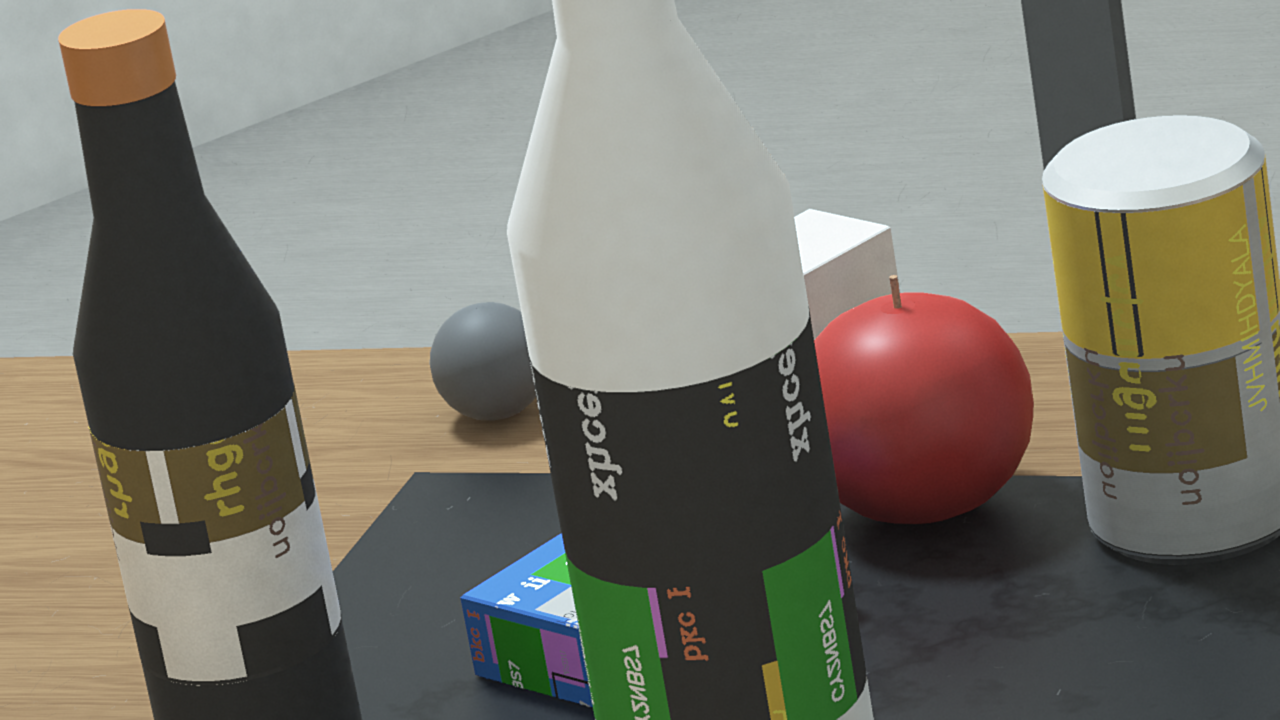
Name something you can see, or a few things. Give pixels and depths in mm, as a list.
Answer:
- bottle (194, 412): 1391 mm

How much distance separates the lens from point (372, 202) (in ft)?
14.069

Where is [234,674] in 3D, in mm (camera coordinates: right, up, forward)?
(-117, -90, 1423)

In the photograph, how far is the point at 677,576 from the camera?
131.4 cm

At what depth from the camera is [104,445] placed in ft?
4.617

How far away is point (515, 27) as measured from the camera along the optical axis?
4.647 meters

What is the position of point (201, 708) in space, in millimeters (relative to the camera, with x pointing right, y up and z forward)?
(-127, -101, 1430)

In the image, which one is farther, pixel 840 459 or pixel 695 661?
pixel 840 459

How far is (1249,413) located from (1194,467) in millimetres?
23

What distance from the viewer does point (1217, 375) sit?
1458 millimetres

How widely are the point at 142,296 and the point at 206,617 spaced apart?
98mm

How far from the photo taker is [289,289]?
13.563 feet

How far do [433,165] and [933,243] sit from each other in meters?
0.547

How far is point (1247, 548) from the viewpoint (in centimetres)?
148.3

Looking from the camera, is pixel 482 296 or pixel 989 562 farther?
pixel 482 296

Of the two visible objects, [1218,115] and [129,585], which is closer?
[129,585]

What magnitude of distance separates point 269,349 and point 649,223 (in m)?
0.167

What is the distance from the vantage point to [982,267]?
12.936 ft
